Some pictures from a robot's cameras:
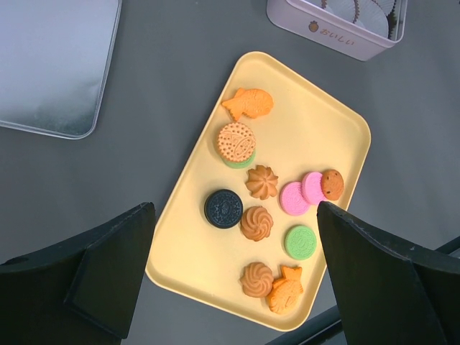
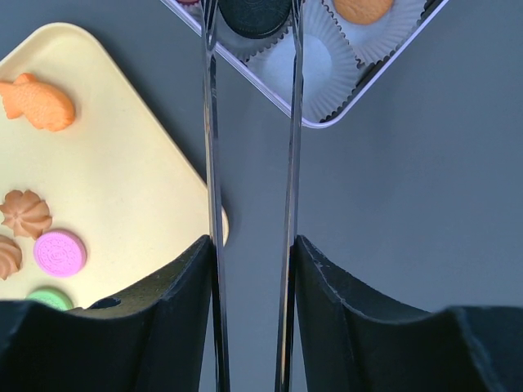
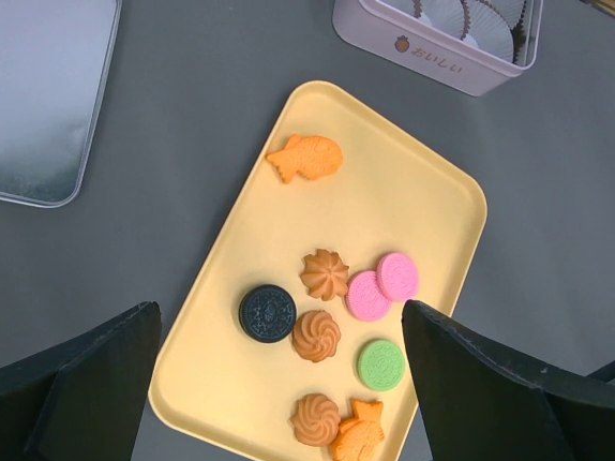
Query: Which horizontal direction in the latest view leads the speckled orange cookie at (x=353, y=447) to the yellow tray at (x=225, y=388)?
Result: left
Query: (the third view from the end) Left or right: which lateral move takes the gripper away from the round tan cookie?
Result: left
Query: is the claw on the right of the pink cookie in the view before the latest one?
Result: Yes
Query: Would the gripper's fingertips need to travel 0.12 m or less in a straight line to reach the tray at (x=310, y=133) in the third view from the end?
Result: No
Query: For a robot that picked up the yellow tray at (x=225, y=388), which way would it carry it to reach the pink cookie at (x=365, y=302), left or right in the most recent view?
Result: right
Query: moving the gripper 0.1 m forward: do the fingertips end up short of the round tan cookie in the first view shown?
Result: Yes
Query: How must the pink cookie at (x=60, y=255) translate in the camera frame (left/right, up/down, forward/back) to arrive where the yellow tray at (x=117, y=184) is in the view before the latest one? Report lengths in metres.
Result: 0.055 right / 0.063 up / 0.009 back
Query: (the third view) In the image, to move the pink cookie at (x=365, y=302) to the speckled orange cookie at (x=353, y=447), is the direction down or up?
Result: down
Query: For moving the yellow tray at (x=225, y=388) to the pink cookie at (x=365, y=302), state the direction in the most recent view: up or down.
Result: up
